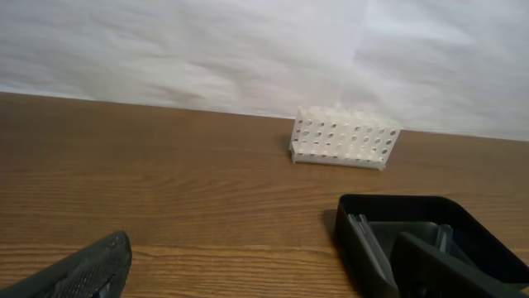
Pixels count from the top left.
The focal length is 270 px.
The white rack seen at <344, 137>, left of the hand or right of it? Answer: Right.
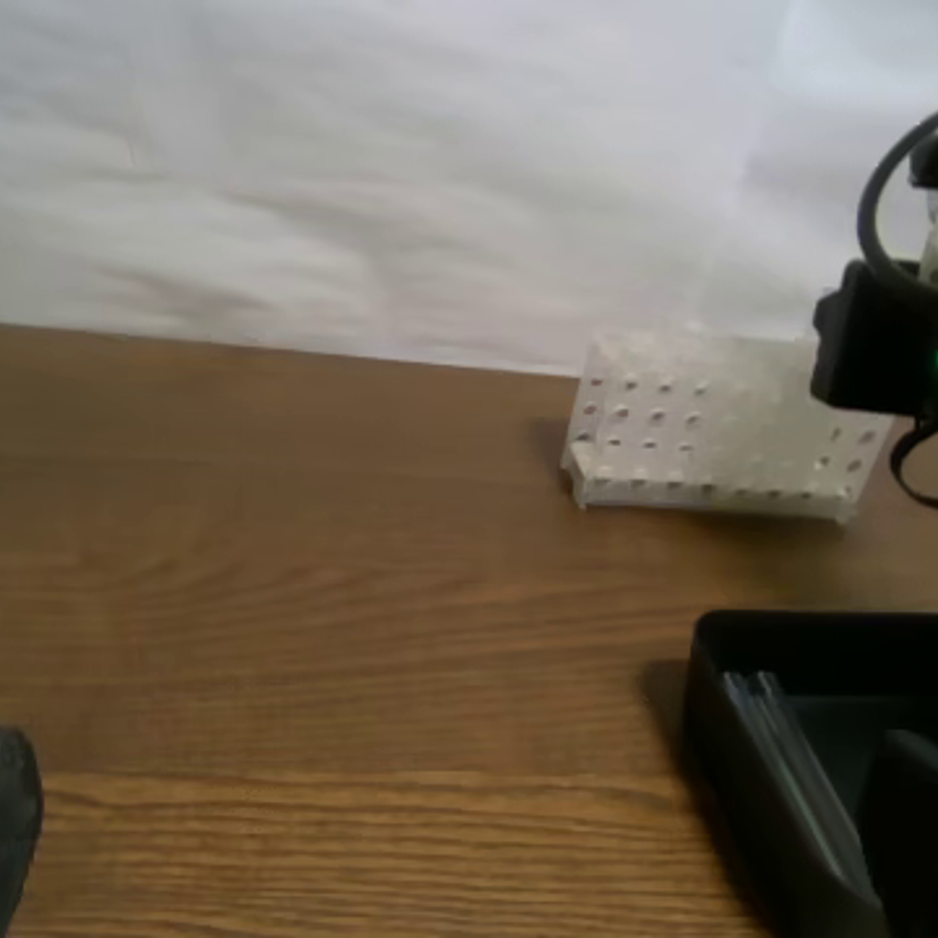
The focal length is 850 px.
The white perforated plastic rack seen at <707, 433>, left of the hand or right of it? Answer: Right.
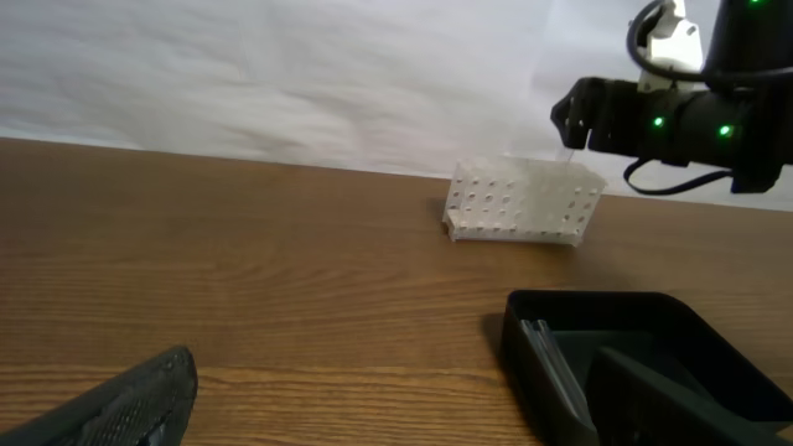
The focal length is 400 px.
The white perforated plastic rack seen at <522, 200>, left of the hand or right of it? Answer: Right.
